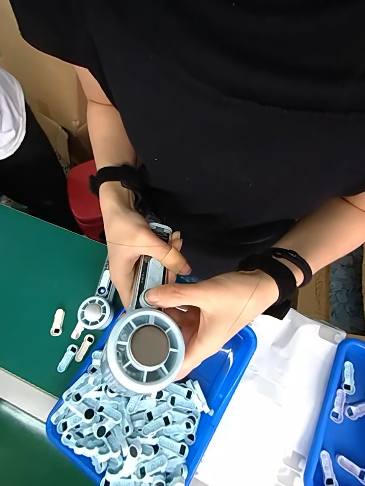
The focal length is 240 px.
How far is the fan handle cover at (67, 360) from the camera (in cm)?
46.1
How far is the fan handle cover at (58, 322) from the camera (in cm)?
48.1
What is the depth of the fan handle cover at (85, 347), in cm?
46.6
